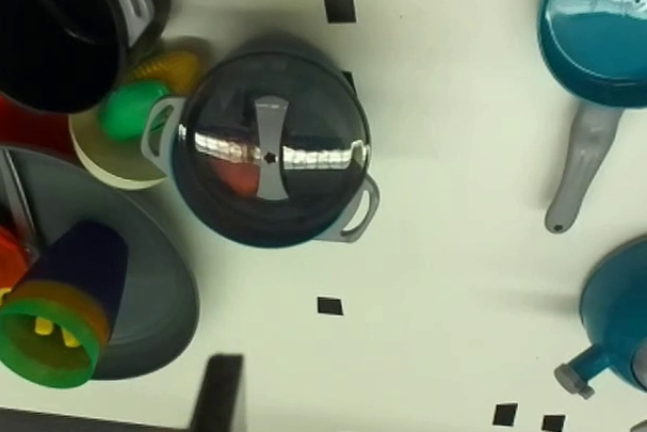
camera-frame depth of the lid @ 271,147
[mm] 445 millimeters
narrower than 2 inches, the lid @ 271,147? no
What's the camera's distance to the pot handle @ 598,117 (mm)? 481 millimeters
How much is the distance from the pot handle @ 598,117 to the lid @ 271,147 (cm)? 20.5 centimeters
